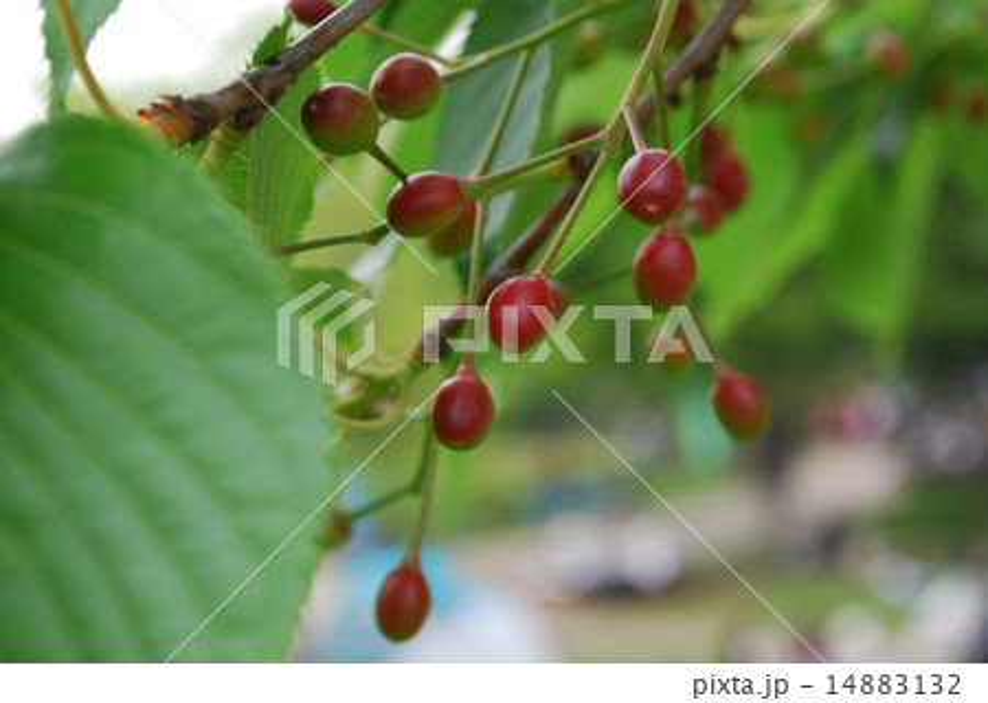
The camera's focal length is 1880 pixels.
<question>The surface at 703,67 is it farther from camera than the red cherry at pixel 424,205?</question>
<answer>yes</answer>
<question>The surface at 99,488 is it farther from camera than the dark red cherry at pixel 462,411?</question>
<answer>no</answer>
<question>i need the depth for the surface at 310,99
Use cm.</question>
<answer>24.3 centimeters</answer>
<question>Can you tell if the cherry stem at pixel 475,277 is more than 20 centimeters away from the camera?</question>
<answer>yes</answer>
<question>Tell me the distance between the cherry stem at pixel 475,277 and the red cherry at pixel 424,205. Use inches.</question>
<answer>0.5 inches</answer>
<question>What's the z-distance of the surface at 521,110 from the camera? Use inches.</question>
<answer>11.1 inches</answer>
